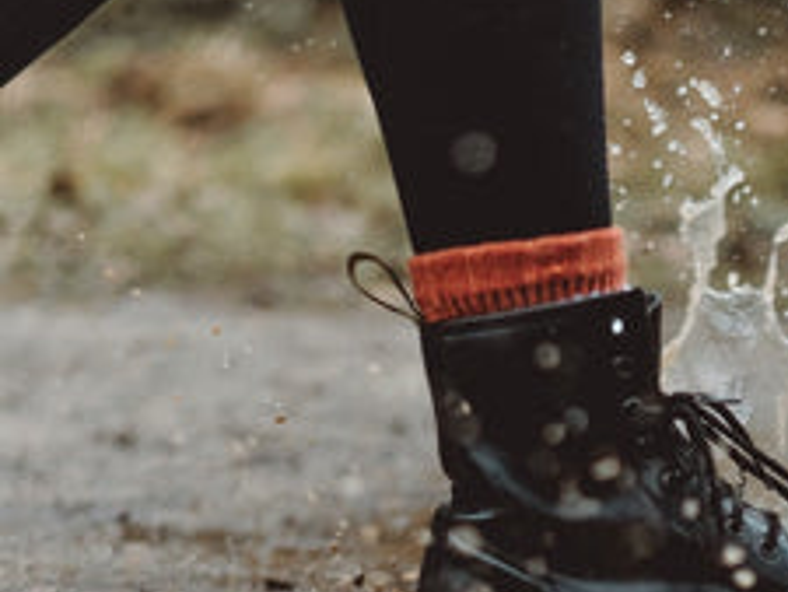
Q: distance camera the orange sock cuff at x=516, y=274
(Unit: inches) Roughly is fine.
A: Approximately 52 in
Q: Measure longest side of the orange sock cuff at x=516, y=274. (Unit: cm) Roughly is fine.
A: Approximately 10 cm
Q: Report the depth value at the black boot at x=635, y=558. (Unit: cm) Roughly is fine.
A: Approximately 136 cm
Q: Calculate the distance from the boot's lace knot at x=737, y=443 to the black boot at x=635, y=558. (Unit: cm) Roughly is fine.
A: Approximately 10 cm
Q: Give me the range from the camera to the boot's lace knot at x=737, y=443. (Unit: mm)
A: Approximately 1431 mm
